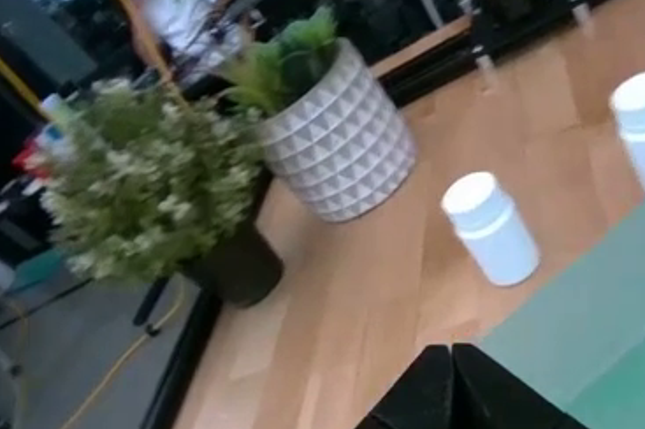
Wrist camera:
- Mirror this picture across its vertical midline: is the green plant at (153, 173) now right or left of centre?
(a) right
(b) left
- a
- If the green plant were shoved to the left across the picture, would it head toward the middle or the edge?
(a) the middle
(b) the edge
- b
